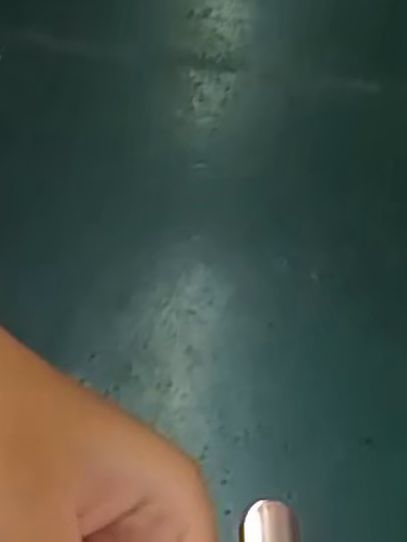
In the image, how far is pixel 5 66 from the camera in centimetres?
32.7

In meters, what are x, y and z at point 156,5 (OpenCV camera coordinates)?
(-0.022, -0.120, 0.370)

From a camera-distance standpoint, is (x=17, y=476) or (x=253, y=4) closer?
(x=17, y=476)

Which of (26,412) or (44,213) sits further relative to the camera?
(44,213)

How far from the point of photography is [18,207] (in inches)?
14.36

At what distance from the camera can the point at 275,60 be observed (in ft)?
1.122

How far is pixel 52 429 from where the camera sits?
188 mm

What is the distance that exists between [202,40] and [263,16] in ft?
0.097

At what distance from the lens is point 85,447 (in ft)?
0.624

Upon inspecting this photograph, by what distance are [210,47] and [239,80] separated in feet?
0.068

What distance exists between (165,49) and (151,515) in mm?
213

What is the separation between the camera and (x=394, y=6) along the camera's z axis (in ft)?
1.223

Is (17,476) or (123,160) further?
(123,160)

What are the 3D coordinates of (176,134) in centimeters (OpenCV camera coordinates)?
(-1.2, -5.7, 34.1)

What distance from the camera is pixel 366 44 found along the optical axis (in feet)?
1.180

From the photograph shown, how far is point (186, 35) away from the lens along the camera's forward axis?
0.347m

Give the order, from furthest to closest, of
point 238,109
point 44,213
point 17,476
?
point 44,213 > point 238,109 > point 17,476

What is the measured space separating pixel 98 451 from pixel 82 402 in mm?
14

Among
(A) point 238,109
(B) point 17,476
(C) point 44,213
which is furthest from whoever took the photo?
(C) point 44,213

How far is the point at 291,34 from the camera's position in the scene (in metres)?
0.347

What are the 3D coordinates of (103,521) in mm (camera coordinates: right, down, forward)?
(-24, 61, 192)
